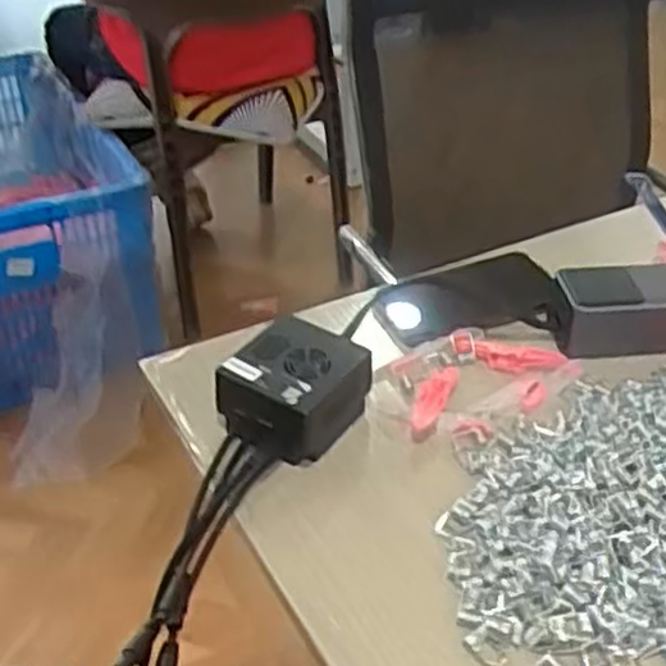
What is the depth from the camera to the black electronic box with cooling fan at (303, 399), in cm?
57.4
